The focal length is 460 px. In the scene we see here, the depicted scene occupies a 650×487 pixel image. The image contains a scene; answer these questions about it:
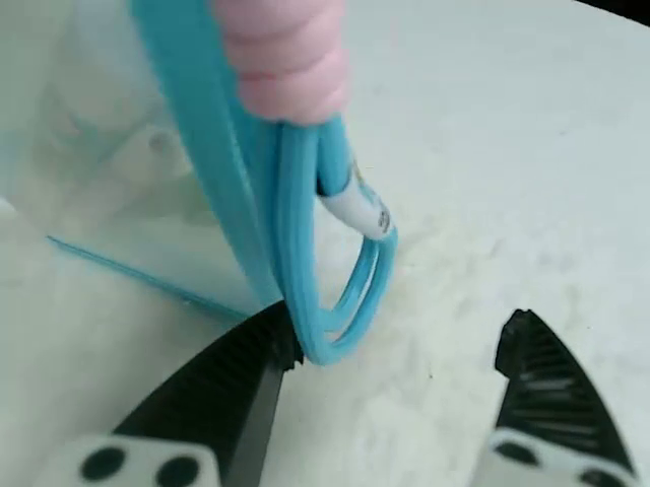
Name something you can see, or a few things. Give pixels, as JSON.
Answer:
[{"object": "pink bead", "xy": [296, 62]}]

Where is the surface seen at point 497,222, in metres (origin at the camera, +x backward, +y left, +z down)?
(-0.224, -0.079, -0.010)

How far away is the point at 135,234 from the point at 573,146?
232 millimetres

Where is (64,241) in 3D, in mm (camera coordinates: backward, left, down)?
(-199, 118, -1)

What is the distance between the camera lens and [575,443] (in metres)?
0.08

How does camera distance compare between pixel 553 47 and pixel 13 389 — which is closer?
pixel 13 389

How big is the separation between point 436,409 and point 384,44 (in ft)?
0.74

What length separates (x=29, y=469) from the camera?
156 millimetres

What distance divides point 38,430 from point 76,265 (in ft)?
0.22

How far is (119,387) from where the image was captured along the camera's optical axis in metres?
0.17

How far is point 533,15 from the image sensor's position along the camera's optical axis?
1.081 ft

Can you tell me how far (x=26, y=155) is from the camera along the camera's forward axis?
0.22 m

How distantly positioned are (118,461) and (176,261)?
127mm

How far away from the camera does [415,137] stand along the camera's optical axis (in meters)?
0.25

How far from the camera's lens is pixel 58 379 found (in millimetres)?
175

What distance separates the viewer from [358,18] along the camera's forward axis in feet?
1.01

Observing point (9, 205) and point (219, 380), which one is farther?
point (9, 205)

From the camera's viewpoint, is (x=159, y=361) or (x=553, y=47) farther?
(x=553, y=47)
